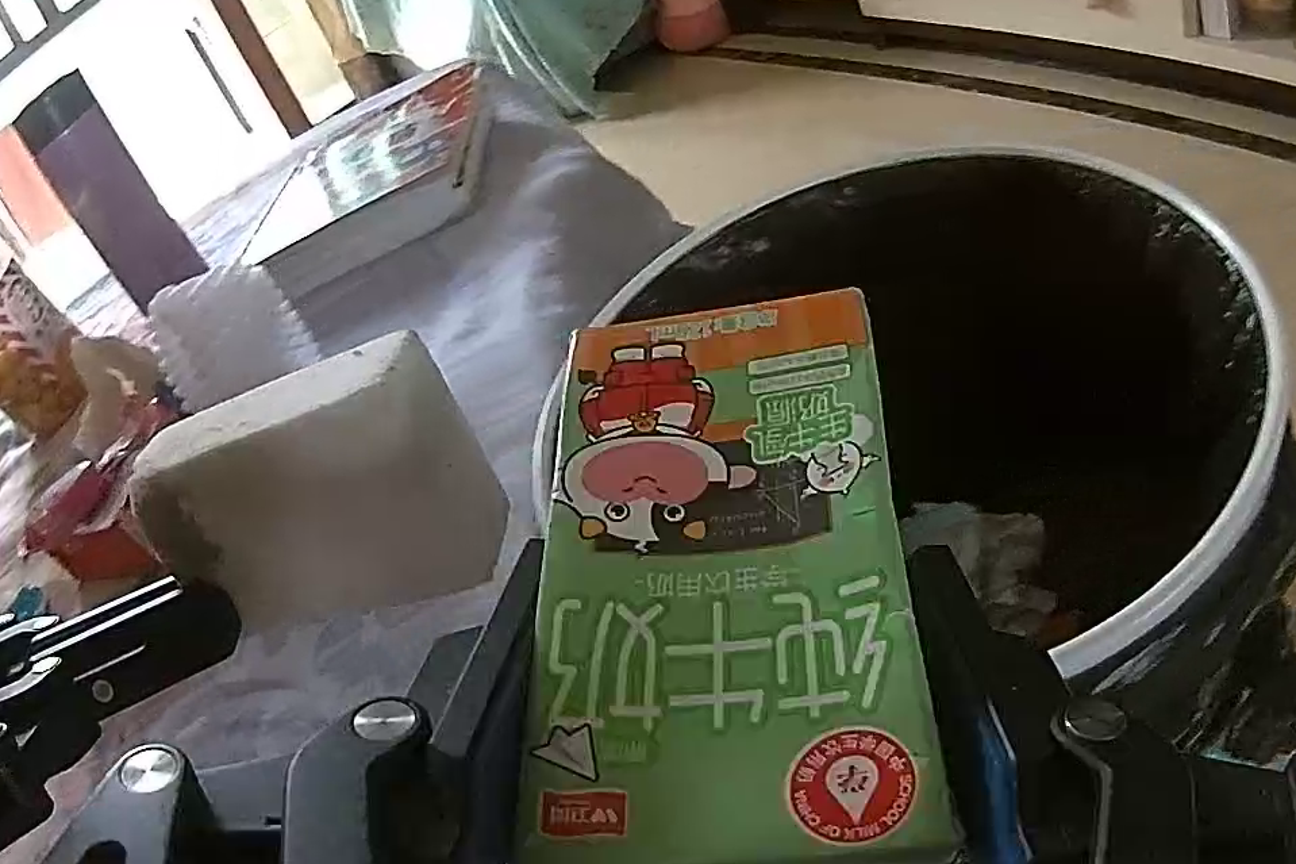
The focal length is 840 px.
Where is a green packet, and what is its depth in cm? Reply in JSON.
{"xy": [731, 728], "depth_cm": 8.5}
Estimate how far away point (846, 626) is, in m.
0.09
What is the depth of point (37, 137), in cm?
36.7
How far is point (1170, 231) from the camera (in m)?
0.21
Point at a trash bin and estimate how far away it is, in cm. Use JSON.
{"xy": [1077, 337], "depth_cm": 25.7}
